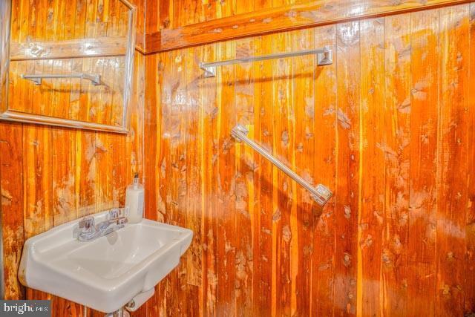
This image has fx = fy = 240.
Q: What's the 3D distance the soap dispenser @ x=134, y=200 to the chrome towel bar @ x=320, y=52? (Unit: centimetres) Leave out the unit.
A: 93.9
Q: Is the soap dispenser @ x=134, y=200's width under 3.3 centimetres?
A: No.
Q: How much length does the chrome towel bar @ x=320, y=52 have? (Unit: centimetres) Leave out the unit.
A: 50.1
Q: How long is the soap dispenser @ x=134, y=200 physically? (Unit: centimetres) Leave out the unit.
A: 21.4
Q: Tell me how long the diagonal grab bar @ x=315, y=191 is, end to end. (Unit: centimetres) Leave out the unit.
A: 44.3
